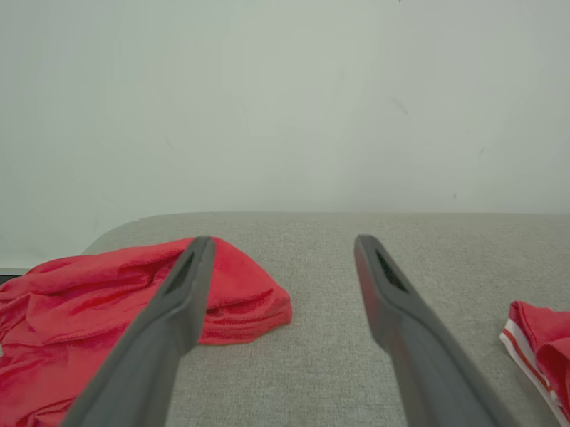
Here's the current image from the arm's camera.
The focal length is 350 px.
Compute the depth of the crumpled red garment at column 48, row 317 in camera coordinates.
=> Its depth is about 0.238 m.
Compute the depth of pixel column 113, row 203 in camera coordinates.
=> Its depth is about 0.733 m.
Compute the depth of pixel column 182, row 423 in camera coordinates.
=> Its depth is about 0.211 m.
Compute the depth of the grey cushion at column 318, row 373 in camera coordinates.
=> Its depth is about 0.231 m.
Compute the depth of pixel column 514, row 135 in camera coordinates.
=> Its depth is about 0.629 m.
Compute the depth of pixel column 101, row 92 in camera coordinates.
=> Its depth is about 0.620 m.
